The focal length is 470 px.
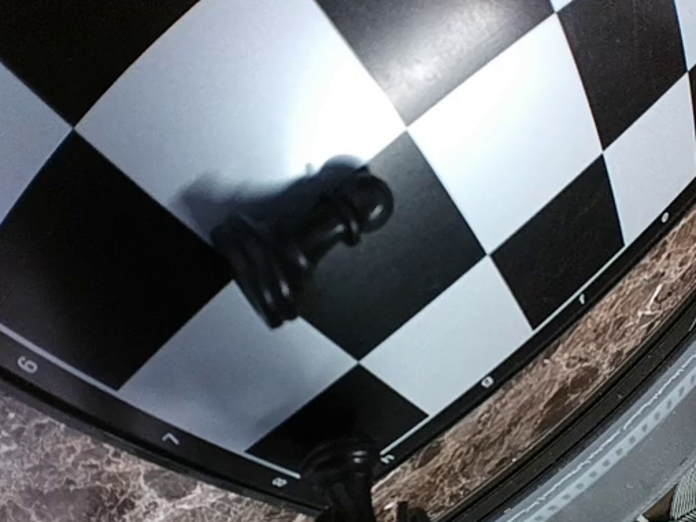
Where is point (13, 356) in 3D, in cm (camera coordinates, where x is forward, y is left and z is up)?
(6.1, 5.3, -1.5)

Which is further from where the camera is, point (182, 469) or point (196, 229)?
point (182, 469)

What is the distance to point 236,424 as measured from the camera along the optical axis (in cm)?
8.5

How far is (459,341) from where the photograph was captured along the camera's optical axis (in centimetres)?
9.5

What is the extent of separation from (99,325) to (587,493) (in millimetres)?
324

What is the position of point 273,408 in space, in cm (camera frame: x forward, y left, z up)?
(8.6, 1.4, -2.8)

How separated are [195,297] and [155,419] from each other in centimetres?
2.8

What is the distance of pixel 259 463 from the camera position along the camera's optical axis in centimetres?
9.5

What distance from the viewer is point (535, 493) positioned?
0.704ft

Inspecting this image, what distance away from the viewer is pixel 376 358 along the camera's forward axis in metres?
0.089

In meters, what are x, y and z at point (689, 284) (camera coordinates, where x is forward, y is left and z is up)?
(0.167, -0.148, -0.009)

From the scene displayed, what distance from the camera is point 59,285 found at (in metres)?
0.058

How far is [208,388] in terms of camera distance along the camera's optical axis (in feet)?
0.256

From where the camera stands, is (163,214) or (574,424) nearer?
(163,214)

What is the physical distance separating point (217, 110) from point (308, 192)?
0.057ft

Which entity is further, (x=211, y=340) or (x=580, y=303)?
(x=580, y=303)

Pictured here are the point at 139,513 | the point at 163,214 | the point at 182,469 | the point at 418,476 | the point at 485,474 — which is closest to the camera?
the point at 163,214

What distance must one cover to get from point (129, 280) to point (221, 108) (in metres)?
0.027

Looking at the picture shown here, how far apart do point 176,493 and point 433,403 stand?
0.078 meters

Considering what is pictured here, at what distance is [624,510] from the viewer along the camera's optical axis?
388mm

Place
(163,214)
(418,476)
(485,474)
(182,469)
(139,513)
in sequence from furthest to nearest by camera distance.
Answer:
1. (485,474)
2. (418,476)
3. (139,513)
4. (182,469)
5. (163,214)

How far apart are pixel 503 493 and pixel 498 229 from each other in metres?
0.178

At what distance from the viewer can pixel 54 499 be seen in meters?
0.102
